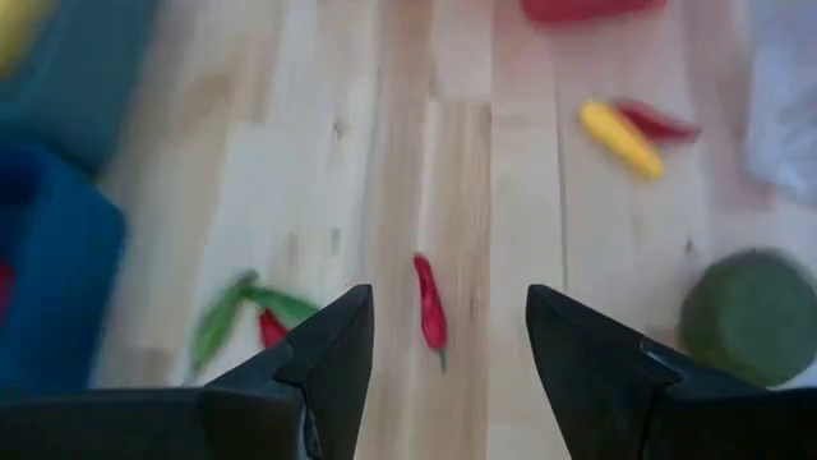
Numbering the items starting from the image's left edge, which gets number 1, the green chili @ (x=220, y=320) or the small red chili @ (x=429, y=304)?
Answer:
the green chili
Which direction, right or left, do you sweep the green chili @ (x=220, y=320) to get it closer to the gripper, as the camera sees it?
Answer:
right
